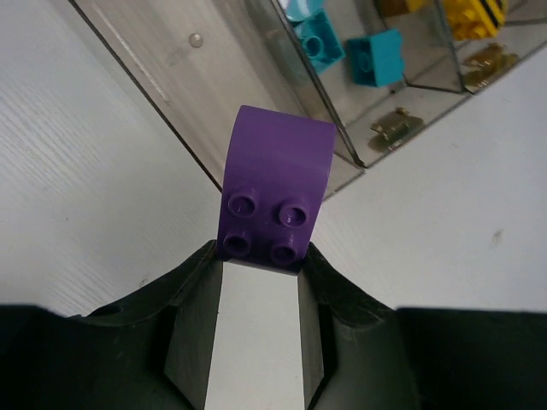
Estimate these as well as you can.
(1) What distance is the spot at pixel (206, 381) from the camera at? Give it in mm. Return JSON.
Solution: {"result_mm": 115}
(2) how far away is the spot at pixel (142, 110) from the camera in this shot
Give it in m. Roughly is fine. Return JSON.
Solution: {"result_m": 0.22}
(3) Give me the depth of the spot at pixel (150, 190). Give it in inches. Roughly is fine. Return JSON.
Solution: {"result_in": 10}
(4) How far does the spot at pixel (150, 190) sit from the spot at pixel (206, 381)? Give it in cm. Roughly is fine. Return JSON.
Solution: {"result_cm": 16}
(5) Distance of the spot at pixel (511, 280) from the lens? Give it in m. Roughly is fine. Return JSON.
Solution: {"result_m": 0.40}
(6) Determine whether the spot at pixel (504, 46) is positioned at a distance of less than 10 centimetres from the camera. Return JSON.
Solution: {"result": false}
